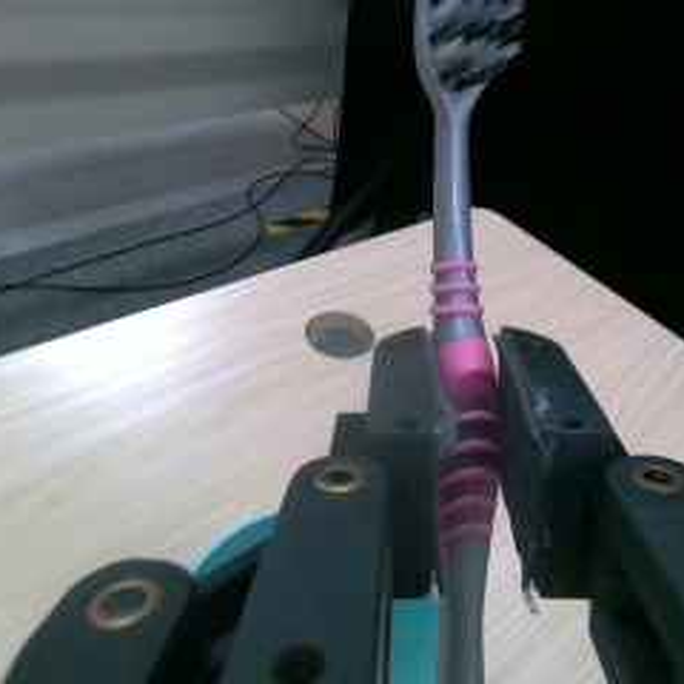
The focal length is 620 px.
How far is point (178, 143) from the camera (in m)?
1.982
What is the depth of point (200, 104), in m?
1.570
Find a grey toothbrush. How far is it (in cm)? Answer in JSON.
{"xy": [465, 371], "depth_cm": 10.3}
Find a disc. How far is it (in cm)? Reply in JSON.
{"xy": [340, 334], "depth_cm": 44.5}
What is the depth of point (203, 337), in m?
0.414
